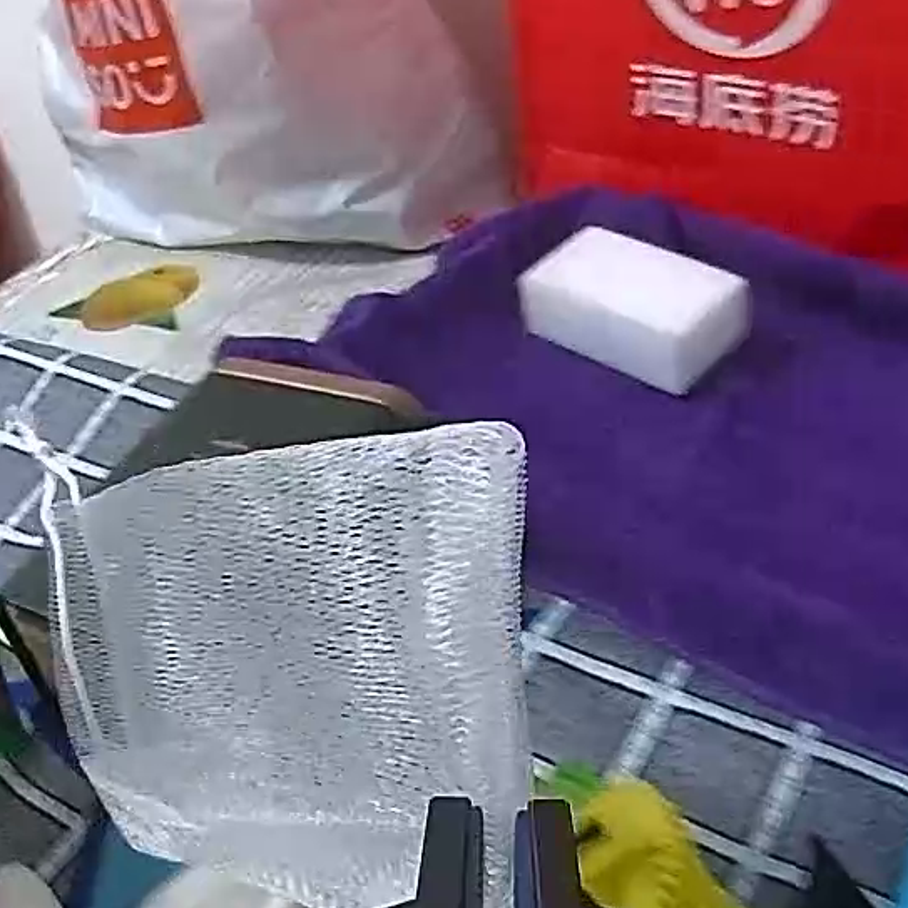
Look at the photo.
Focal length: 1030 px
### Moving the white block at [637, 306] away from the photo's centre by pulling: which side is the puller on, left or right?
right

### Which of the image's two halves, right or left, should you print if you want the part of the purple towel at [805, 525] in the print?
right

